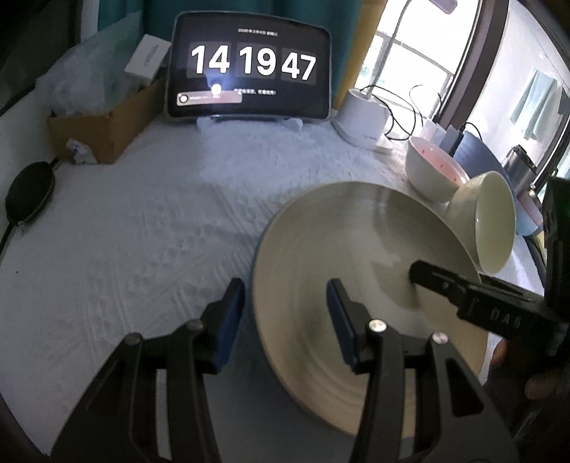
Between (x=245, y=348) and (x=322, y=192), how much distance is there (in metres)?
0.12

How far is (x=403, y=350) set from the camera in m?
0.06

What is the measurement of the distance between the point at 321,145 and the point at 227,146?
0.13 metres

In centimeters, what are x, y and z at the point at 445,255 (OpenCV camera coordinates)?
(15.1, 2.5, 16.2)

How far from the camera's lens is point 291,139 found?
0.28 meters

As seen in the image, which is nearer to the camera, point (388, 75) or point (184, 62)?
point (184, 62)

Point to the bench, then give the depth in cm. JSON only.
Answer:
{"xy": [125, 232], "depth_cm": 14.6}

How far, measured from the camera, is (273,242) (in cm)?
13.0

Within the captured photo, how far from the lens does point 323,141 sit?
293 mm

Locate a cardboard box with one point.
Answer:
[103, 132]

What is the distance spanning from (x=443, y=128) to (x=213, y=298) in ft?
2.25

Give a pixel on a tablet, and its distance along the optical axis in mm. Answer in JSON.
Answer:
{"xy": [249, 68], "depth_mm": 243}

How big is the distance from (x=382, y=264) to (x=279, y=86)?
274 millimetres

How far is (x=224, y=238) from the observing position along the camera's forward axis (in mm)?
165

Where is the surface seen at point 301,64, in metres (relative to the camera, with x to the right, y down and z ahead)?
(0.027, -0.252, 0.264)

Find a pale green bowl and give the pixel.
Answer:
(495,221)

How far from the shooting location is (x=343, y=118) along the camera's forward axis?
0.33 meters

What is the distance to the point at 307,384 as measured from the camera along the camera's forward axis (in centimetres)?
9.2

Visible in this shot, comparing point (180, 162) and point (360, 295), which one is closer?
point (360, 295)

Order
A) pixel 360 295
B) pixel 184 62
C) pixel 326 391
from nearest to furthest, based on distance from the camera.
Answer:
pixel 326 391 < pixel 360 295 < pixel 184 62

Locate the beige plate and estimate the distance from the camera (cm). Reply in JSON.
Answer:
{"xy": [356, 256], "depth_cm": 16.1}

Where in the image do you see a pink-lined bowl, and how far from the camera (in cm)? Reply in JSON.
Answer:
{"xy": [433, 171], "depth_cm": 22.0}

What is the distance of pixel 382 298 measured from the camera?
14.6 cm
